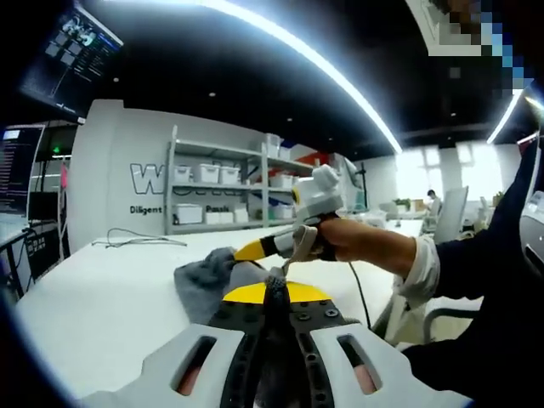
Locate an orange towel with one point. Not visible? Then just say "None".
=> None
Give the pixel coordinates of the grey towel. Not visible? Then just say "None".
=> (202, 277)
How far away from the viewer does pixel (398, 90) sit? Measure in m. Number only.
=> 2.26
